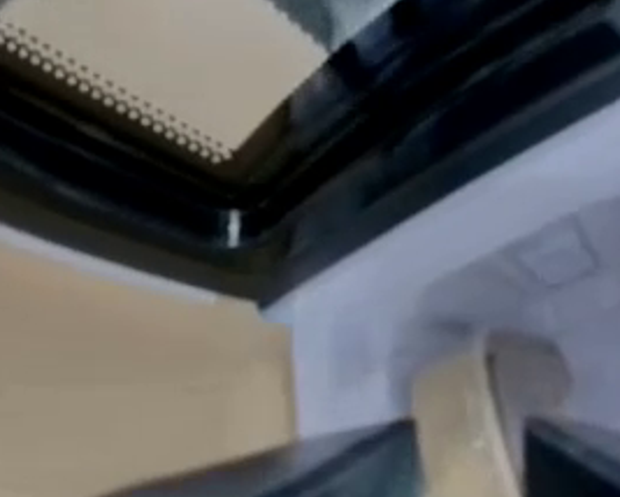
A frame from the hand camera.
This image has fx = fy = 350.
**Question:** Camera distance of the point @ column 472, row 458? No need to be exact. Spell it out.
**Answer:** Twelve centimetres

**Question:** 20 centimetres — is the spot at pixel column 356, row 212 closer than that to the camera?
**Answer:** Yes

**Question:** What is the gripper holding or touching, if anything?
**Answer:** Possibly a tan, rounded object; contact is unclear.

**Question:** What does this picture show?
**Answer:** It is a blurry close-up of a glossy black-edged surface with a dotted border, next to pale and tan surfaces, with dark gripper fingers at the bottom.

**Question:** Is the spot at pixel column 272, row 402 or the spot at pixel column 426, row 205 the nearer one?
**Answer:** The spot at pixel column 426, row 205

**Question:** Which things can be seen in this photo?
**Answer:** A shiny black edge, a beige area bordered by rows of dots, a tan surface, a pale lilac-white surface, a tan rounded object and dark gripper fingers.

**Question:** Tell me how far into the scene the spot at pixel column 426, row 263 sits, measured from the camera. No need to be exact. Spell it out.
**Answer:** Fourteen centimetres

